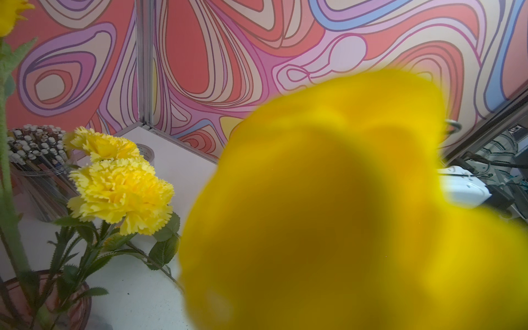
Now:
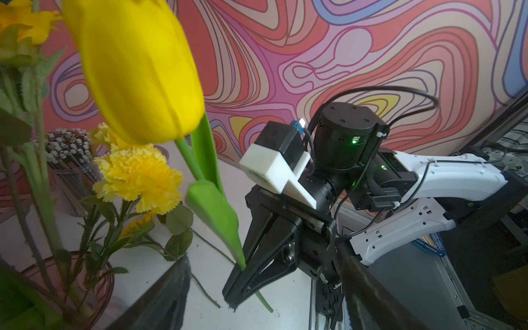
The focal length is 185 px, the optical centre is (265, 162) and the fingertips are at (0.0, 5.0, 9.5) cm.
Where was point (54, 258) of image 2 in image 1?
[19, 280]
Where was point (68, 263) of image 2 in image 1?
[35, 286]
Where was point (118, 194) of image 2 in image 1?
[99, 216]
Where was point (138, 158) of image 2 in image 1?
[122, 172]
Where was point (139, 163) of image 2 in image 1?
[124, 177]
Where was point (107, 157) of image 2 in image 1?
[86, 172]
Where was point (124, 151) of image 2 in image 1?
[106, 162]
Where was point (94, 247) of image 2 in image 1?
[68, 269]
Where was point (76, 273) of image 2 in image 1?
[45, 295]
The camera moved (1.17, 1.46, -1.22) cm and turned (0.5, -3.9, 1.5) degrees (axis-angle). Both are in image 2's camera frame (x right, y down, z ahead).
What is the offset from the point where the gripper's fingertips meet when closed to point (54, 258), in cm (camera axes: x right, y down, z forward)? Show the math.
In image 1: (19, 280)
Lens distortion: small
With the camera's turn undone = (19, 280) rotated by (-0.5, 3.9, -1.5) degrees = (53, 278)
Shift in y = 278 - 258 = 20 px
Pixels from centre = 278 - 162 = 116 px
Depth = (focal length * move down - pixels from centre * move ahead) / shift = (185 * 1.46 - 116 * (-1.22)) / 20 = (270.1 - (-141.52)) / 20 = 411.62 / 20 = 20.6 cm
Right of the camera ≈ -23.5 cm
Down from the camera ≈ 10.1 cm
Offset = (right, down, depth) - fingertips = (-23.5, 10.1, 20.6) - (0.0, 5.0, 9.5) = (-23.5, 5.1, 11.1) cm
Between the fingers? no
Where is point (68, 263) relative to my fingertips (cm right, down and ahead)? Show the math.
In image 1: (35, 286)
Lens distortion: small
With the camera's turn undone = (35, 286) rotated by (-0.5, 3.9, -1.5) degrees = (66, 284)
Shift in y = 284 - 263 = 21 px
Pixels from centre = 284 - 162 = 122 px
Depth = (focal length * move down - pixels from centre * move ahead) / shift = (185 * 1.46 - 122 * (-1.22)) / 21 = (270.1 - (-148.84)) / 21 = 418.94 / 21 = 19.9 cm
Right of the camera ≈ -21.3 cm
Down from the camera ≈ 10.2 cm
Offset = (right, down, depth) - fingertips = (-21.3, 10.2, 19.9) - (0.0, 5.0, 9.5) = (-21.3, 5.2, 10.4) cm
Between the fingers? no
